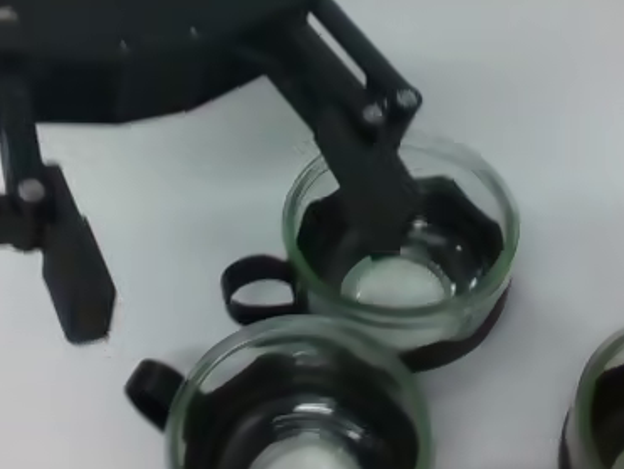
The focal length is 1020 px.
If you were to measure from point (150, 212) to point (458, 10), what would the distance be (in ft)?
0.535

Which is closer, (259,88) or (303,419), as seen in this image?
(303,419)

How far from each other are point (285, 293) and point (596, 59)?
0.549 feet

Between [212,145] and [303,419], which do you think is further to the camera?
[212,145]

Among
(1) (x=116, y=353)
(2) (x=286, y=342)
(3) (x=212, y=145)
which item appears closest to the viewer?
(2) (x=286, y=342)

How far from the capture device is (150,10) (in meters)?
0.192

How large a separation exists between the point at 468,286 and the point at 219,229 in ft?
0.310

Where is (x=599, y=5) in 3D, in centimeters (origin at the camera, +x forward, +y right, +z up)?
(44.0, 12.3, 9.8)

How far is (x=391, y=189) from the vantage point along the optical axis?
202mm

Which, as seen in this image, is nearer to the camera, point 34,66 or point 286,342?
point 34,66

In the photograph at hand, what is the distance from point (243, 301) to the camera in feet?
1.183

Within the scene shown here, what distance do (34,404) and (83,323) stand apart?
17.3 centimetres

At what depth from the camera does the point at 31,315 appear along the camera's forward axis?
36.2cm

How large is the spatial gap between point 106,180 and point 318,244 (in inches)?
3.89

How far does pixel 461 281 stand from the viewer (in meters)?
0.357

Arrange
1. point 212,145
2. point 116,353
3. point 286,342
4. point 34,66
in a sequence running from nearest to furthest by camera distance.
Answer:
point 34,66
point 286,342
point 116,353
point 212,145

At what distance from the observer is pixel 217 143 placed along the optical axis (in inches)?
15.91

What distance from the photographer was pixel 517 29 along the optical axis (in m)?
0.435

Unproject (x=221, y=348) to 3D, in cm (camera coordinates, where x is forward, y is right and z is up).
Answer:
(29.7, -2.7, -3.3)

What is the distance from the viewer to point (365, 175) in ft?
0.665

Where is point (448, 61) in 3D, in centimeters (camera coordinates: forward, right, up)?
(42.5, 5.7, 7.2)

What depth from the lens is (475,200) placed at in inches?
13.71

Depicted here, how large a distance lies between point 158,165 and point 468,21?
0.148m
